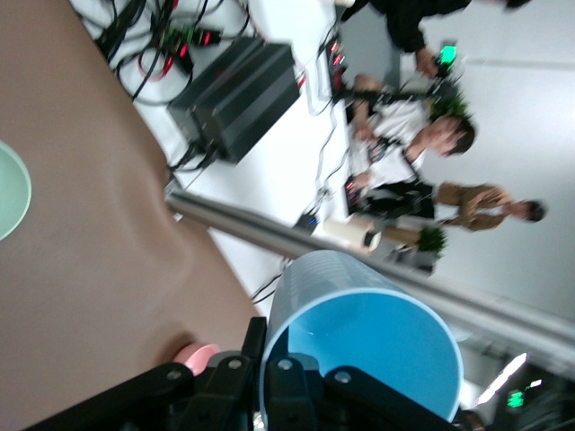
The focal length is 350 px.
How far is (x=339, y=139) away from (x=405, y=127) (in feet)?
1.434

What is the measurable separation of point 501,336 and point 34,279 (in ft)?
1.988

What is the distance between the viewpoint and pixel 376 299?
0.210 m

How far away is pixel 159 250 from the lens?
26.53 inches

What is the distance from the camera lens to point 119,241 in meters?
0.594

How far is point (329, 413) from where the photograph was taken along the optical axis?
109mm

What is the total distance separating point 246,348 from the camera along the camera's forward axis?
133mm

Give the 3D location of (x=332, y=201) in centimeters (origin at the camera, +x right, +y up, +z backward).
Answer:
(16.3, 6.8, -134.1)

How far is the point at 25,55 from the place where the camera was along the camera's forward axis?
0.415 m

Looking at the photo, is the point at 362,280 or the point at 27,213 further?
the point at 27,213

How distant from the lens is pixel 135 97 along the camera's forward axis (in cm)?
54.8

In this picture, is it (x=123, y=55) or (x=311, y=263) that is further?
(x=123, y=55)

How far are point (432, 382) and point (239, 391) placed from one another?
97mm

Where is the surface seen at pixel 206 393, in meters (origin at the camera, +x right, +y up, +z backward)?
(-0.023, -0.048, -0.095)

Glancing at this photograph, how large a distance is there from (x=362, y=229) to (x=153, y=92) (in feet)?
3.270

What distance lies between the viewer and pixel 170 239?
68.9 centimetres

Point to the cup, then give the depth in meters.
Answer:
[358,350], 0.208 meters

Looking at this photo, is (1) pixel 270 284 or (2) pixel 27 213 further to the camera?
(1) pixel 270 284
